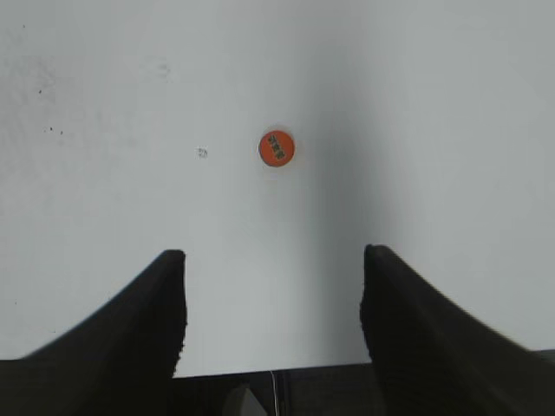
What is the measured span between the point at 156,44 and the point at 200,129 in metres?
0.08

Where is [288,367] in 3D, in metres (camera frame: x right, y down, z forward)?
(0.007, 0.140, 0.342)

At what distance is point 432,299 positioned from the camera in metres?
0.09

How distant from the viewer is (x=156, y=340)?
0.306 ft

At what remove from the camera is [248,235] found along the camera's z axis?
35.0cm

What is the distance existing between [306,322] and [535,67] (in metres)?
0.28

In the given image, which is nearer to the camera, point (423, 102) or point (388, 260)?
point (388, 260)

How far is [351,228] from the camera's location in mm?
347

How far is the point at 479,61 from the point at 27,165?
0.39 meters

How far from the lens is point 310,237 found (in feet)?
1.14

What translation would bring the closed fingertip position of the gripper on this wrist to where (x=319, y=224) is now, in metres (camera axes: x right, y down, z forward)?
(0.034, 0.001, 0.227)

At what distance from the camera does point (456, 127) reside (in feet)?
1.15

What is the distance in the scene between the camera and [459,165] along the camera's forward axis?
34.7 centimetres

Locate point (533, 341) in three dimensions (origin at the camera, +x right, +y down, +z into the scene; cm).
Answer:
(20.0, 11.7, 33.7)

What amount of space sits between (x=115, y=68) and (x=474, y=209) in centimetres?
32.0

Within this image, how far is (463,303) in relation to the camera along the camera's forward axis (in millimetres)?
340

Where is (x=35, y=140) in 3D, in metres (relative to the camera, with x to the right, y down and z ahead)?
(-0.206, -0.043, 0.362)

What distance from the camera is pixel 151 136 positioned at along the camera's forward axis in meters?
0.36

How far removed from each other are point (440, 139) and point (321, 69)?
0.375 ft

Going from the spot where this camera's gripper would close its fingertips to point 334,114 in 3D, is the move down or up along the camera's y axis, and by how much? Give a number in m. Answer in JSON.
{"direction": "up", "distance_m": 0.090}

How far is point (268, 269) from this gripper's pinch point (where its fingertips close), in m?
0.23

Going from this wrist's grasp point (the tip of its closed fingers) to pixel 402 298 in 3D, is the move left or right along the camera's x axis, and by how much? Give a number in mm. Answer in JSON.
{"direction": "right", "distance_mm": 27}

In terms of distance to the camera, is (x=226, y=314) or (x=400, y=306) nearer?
(x=400, y=306)

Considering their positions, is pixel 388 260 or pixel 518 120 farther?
pixel 518 120
